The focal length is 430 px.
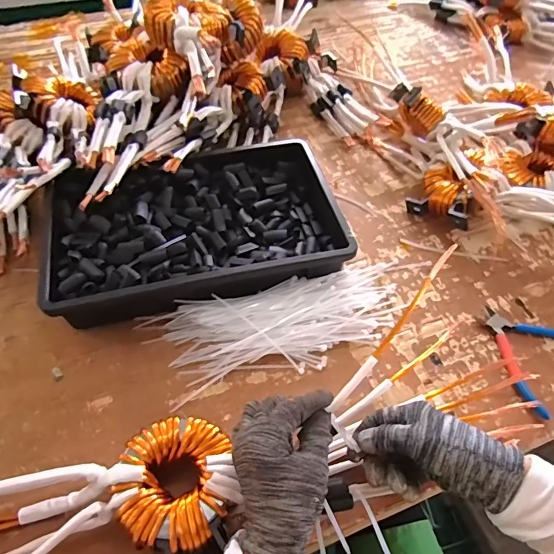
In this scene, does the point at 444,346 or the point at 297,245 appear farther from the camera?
the point at 297,245

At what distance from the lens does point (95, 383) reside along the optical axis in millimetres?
492

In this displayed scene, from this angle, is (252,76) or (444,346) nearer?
(444,346)

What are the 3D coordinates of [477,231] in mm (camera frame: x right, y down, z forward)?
(300, -66, 639)

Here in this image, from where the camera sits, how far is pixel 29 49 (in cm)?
98.6

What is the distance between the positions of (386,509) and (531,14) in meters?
1.092

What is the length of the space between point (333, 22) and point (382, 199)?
1.992ft

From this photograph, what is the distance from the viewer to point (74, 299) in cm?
48.8

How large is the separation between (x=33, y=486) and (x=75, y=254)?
0.855 ft

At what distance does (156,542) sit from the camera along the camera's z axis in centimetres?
34.6

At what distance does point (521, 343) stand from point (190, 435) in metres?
0.410

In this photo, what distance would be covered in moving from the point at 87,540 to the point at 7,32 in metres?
1.092

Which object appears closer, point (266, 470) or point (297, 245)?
point (266, 470)

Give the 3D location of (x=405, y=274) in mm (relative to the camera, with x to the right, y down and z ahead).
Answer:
(180, -2, 593)

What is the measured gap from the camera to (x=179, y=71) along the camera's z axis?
68.7 centimetres

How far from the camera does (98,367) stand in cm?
50.3

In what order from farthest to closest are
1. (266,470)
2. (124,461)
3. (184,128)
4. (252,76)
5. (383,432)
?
(252,76), (184,128), (124,461), (383,432), (266,470)

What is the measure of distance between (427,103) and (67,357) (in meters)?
0.611

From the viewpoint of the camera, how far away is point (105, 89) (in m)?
0.703

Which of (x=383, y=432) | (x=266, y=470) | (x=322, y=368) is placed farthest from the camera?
(x=322, y=368)

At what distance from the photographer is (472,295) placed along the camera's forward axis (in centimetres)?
56.8

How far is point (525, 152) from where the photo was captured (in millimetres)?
695

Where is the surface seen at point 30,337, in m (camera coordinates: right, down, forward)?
(-0.300, 0.077, 0.539)
